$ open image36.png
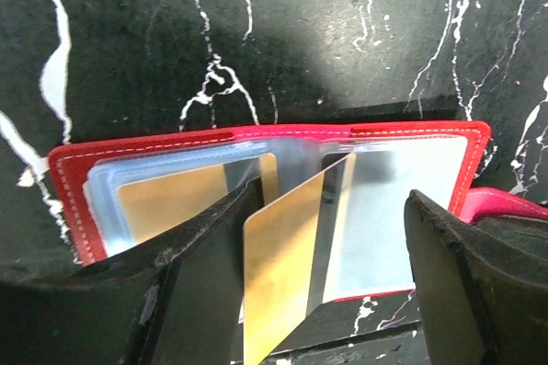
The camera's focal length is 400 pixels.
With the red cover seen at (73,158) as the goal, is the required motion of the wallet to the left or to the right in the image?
left
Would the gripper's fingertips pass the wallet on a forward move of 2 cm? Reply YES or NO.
YES
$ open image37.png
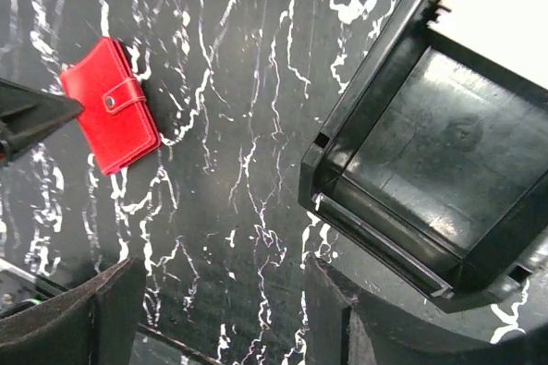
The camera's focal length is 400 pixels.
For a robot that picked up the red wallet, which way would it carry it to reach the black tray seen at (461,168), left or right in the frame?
right
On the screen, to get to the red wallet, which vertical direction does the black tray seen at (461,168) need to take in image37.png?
up
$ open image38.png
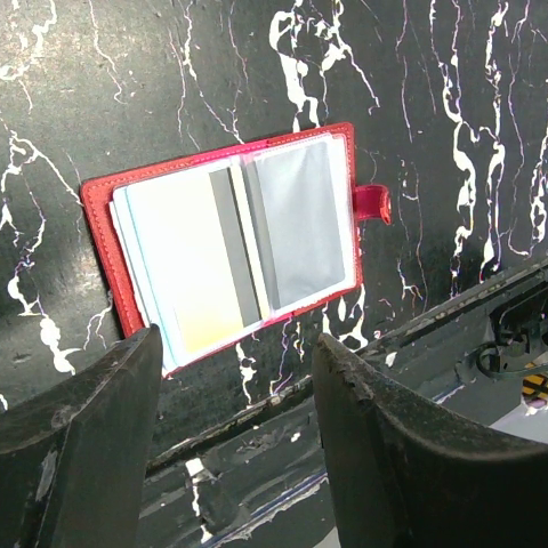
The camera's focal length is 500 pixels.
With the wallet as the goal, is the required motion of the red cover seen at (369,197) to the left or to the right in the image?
left
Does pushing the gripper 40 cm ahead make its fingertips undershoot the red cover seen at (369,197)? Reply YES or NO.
NO
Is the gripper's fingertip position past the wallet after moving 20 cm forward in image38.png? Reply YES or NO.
YES
